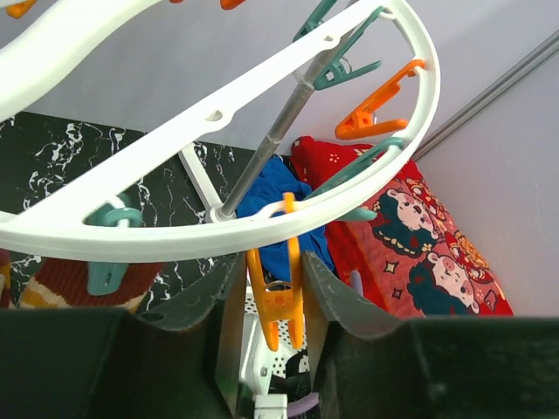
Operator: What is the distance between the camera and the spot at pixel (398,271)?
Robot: About 27.5 in
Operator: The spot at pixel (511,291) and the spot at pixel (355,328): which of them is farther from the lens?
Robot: The spot at pixel (511,291)
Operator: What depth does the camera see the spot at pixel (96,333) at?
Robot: About 1.3 in
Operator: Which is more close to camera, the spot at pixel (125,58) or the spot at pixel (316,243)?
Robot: The spot at pixel (125,58)
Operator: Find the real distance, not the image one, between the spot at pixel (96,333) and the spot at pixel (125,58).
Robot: About 24.8 in
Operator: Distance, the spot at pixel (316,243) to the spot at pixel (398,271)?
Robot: About 7.0 in
